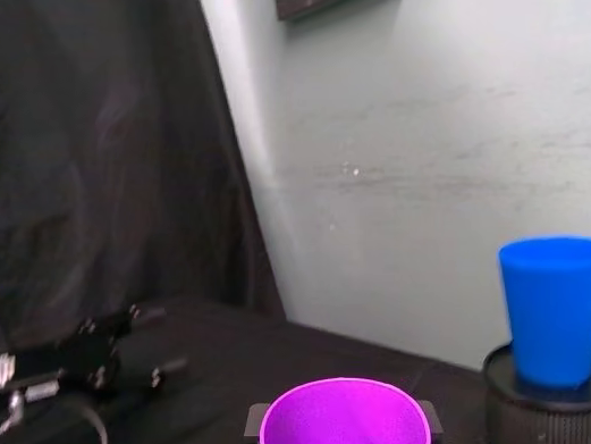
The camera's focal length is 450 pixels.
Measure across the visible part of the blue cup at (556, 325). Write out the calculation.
True span: about 9.7 cm
Edge pixels: (556, 237), (556, 387)
Span in the image = 387 - 237 = 150 px
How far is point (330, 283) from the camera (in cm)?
102.5
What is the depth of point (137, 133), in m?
0.836
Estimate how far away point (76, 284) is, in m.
0.814
